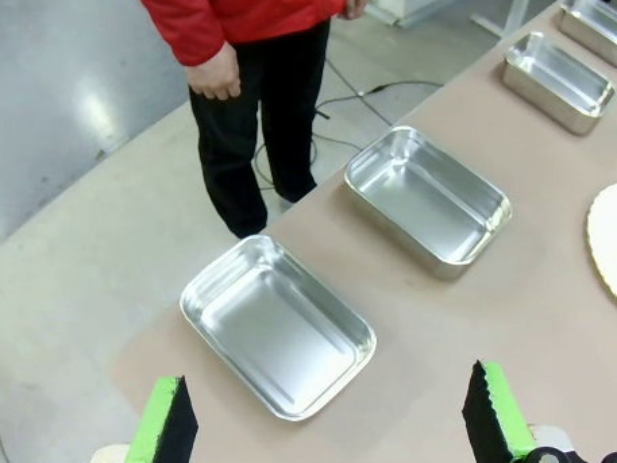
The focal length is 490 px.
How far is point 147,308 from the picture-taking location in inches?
58.39

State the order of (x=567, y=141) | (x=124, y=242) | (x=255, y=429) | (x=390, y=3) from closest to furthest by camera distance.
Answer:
(x=255, y=429) → (x=567, y=141) → (x=124, y=242) → (x=390, y=3)

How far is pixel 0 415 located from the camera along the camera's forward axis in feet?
4.188

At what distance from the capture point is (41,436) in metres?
1.250

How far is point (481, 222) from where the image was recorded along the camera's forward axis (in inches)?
23.42

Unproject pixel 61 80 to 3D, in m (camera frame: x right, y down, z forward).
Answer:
(-1.166, -0.732, 2.054)

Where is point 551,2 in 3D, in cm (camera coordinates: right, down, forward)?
(142.3, -135.1, 241.0)

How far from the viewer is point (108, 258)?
157.5 cm

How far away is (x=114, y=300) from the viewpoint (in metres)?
1.497

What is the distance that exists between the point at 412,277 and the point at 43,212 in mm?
1585

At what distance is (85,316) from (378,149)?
1248 millimetres

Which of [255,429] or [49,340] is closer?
[255,429]

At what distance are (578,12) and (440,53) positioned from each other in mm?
1279

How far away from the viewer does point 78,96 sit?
1.991 meters

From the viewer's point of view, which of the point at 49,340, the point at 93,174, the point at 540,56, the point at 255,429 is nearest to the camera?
the point at 255,429

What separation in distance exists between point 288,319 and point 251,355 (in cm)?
5.7

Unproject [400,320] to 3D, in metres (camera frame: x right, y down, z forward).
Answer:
(0.102, 0.098, 0.531)

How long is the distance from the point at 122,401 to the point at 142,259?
1.572ft

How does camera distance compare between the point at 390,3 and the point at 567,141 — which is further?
the point at 390,3

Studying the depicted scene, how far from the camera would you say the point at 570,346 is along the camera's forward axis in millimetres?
512

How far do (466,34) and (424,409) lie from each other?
2.142 metres

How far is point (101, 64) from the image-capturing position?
2.100 metres
